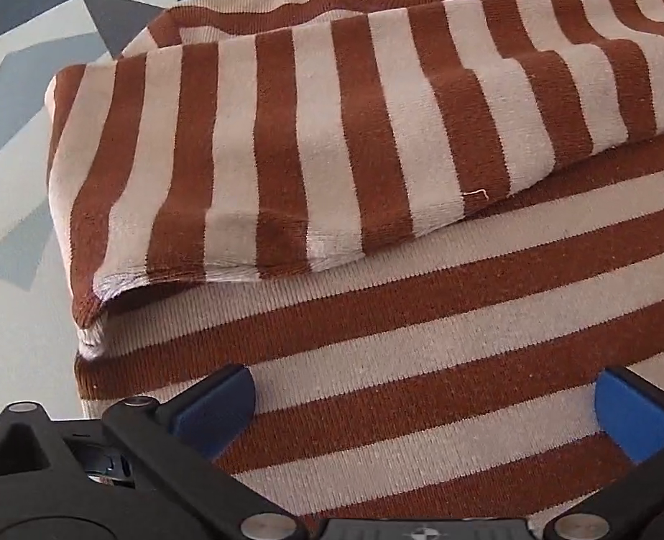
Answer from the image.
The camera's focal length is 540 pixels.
From where the picture was taken, the point at (x=638, y=52) is about 17.3 centimeters away.
In this image, the depth of the point at (x=460, y=4) is roughly 21.2 centimeters.
In this image, the depth of the point at (x=344, y=428) is roughly 14.9 centimeters.
